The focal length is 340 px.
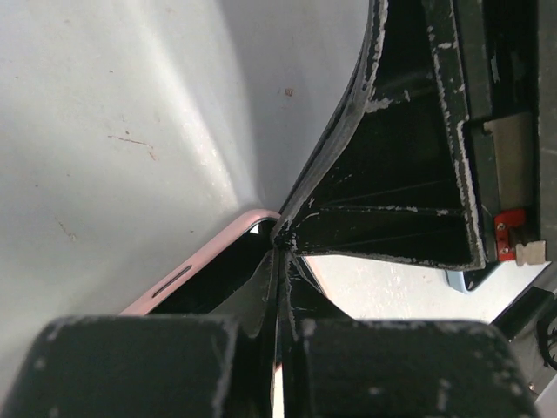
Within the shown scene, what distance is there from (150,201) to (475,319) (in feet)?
0.923

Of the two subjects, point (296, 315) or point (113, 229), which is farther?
point (113, 229)

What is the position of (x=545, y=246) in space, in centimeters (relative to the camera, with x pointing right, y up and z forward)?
(7.2, -0.9, 9.2)

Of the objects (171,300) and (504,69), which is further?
(171,300)

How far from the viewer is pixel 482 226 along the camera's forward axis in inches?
3.84

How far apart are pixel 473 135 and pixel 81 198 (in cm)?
12.5

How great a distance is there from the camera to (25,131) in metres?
0.109

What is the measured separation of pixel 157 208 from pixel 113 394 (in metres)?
0.113

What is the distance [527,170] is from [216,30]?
4.55 inches

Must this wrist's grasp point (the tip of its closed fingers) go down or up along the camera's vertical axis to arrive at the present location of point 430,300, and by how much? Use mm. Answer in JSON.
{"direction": "down", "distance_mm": 47}

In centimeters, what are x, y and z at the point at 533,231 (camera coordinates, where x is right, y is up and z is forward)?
(6.9, -0.5, 9.2)

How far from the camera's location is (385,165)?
0.352 feet

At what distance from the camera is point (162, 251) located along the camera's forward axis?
0.140m

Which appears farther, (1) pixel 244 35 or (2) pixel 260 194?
(2) pixel 260 194

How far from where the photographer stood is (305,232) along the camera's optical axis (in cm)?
13.8

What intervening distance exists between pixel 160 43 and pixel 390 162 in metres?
0.092

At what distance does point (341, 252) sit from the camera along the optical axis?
5.41 inches

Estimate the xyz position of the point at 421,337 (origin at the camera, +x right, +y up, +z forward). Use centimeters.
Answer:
(1.3, -1.2, 3.2)

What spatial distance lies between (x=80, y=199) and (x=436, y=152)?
12.0 centimetres

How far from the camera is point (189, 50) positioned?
128 mm

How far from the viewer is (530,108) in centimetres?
7.4

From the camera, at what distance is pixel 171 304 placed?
137mm

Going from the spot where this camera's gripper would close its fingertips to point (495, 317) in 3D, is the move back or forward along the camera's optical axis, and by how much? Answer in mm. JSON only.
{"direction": "forward", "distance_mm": 157}

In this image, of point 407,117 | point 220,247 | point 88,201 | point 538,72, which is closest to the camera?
point 538,72

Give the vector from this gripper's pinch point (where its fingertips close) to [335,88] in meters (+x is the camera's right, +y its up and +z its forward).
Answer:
(0.028, 0.077, 0.015)

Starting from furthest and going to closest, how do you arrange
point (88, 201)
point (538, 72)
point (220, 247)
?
point (220, 247)
point (88, 201)
point (538, 72)

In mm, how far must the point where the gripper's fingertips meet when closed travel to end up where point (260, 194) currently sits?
28
